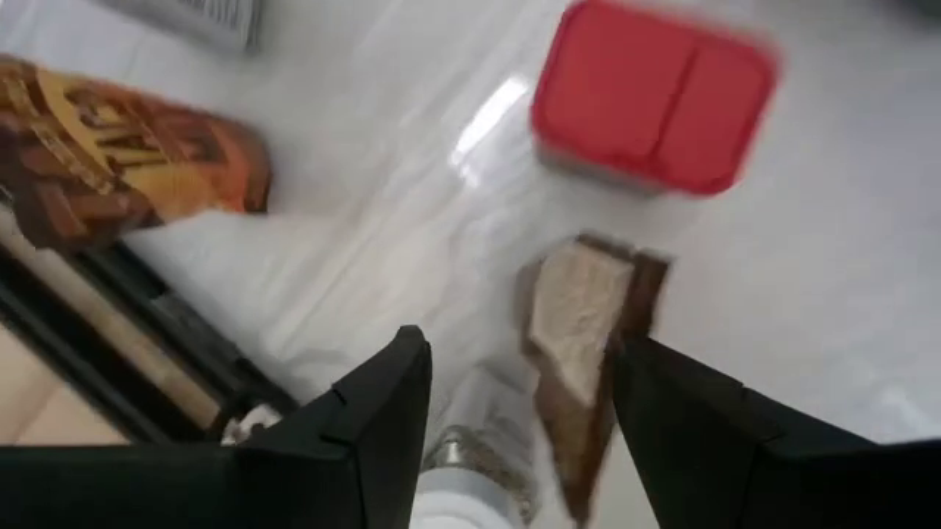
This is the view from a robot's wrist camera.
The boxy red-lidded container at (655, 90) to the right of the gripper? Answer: yep
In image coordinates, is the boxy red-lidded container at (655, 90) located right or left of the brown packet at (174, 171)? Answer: right
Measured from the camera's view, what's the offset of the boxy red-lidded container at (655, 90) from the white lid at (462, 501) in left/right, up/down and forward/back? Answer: right by 5.3 cm / up by 10.9 cm / forward by 1.1 cm
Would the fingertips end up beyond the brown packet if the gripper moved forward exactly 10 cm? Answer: yep
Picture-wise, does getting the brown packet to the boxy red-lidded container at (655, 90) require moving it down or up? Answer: up
